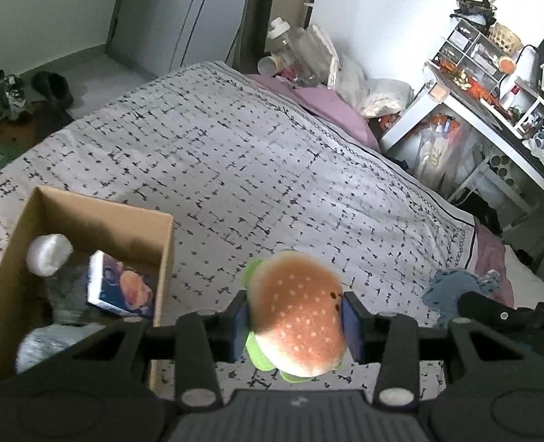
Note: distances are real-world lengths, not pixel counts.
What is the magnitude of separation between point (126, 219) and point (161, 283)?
0.086 meters

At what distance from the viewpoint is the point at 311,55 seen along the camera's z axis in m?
0.867

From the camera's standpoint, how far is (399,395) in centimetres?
5.9

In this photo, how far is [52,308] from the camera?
248 mm

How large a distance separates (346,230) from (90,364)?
1.570ft

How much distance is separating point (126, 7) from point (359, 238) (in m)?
1.557

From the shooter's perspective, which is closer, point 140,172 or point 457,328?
point 457,328

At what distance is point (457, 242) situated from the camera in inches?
25.49

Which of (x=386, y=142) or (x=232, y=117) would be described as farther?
(x=386, y=142)

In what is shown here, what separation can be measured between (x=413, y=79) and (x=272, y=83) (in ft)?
1.824

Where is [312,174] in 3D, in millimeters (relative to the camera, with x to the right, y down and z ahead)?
(74, -85, 608)

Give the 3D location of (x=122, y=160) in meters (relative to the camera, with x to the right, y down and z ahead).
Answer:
(-0.218, -0.086, 0.453)

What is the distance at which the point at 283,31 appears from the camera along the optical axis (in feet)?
2.682

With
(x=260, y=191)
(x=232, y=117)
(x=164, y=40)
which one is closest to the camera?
(x=260, y=191)

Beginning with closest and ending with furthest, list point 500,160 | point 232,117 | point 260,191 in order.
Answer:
point 260,191 → point 232,117 → point 500,160

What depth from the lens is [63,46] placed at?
1170 mm

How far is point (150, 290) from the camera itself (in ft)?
1.068

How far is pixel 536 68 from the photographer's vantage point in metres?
0.786

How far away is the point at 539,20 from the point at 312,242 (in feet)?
3.548

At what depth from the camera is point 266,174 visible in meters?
0.555

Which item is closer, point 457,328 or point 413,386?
point 413,386

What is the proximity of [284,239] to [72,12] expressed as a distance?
1439 millimetres

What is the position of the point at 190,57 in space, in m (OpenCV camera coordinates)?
(-0.364, -0.705, 1.319)
